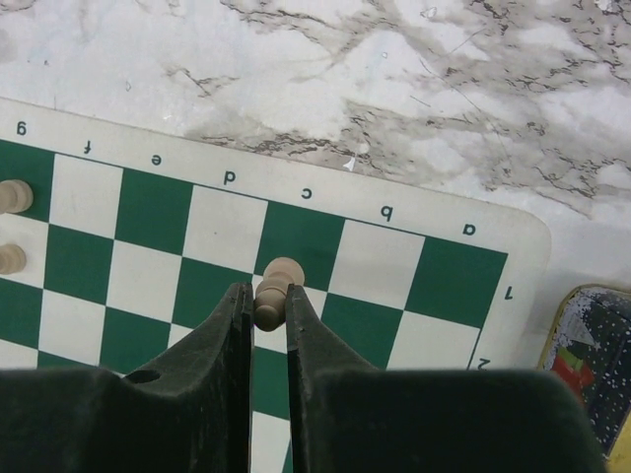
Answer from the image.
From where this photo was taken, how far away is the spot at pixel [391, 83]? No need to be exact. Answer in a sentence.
I'd say 7 inches.
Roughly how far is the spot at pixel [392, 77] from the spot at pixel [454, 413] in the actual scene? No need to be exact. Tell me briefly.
Straight line: 7 inches.
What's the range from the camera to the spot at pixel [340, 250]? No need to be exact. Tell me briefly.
8 inches from the camera.
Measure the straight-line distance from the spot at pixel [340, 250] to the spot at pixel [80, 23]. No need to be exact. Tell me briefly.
Roughly 6 inches.
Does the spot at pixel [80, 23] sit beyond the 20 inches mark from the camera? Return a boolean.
false
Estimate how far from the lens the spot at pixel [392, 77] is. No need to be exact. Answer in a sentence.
I'd estimate 7 inches.
